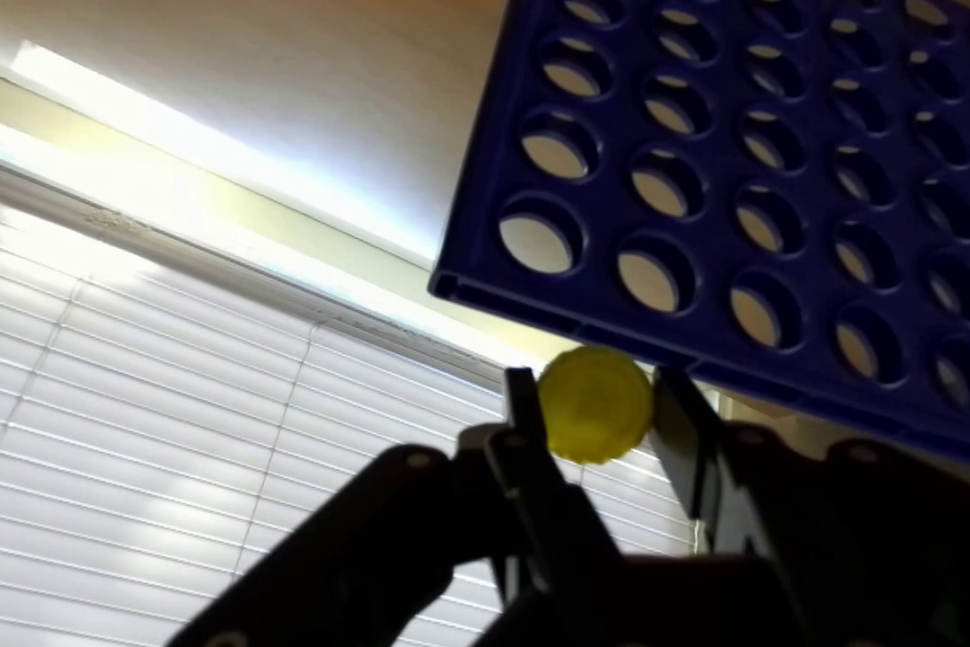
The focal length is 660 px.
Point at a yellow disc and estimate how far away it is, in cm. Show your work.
Pixel: (595, 412)
Opposite edges: (587, 345), (607, 462)
Apparent size = √((607 − 587)² + (462 − 345)²) = 119 px
True size ≈ 2.8 cm
Depth = focal length × true size / apparent size = 660 × 2.8 / 119 = 15.5 cm
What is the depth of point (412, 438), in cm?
64.6
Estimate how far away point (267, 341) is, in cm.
60.5
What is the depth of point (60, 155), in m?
0.604
